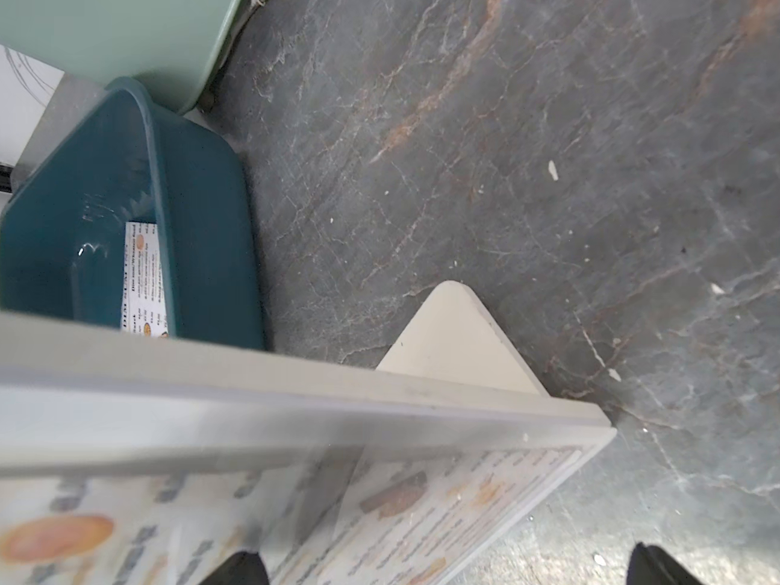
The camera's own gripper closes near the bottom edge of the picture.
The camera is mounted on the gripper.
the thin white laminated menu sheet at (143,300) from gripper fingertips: 42.2 centimeters
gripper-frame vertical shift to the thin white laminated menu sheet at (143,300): 5.5 centimeters down
